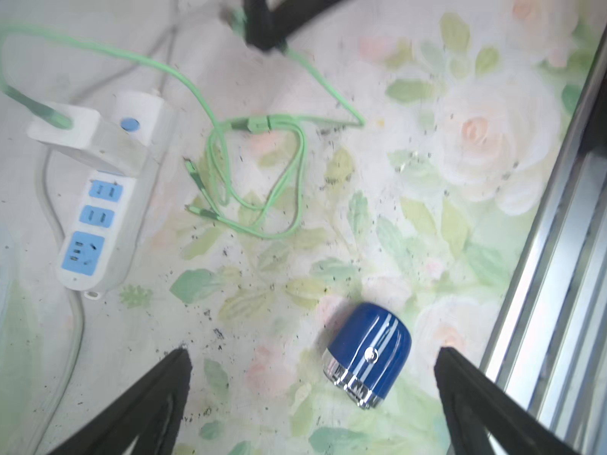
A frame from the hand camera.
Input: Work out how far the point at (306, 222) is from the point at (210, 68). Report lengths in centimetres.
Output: 21.1 centimetres
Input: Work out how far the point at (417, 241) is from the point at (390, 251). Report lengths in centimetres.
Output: 2.8 centimetres
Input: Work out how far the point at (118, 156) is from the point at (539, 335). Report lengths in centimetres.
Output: 39.7 centimetres
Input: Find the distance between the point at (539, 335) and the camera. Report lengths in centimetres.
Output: 21.7 centimetres.
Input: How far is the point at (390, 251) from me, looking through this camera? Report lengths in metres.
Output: Roughly 0.243 metres from the viewpoint.
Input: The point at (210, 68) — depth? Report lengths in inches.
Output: Roughly 11.9 inches.
